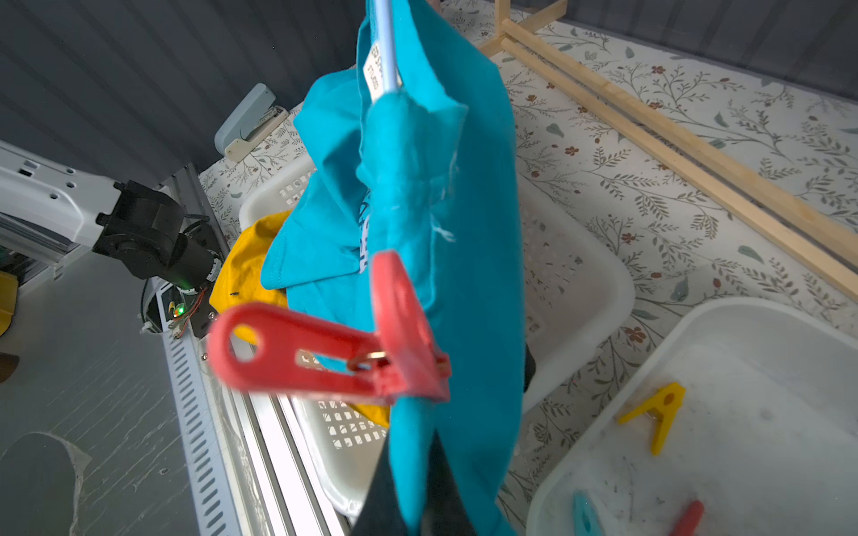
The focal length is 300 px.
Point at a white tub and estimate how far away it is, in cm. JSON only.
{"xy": [765, 362], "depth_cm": 24.1}
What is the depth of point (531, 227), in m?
0.283
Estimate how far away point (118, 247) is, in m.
0.342
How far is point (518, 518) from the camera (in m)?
0.252
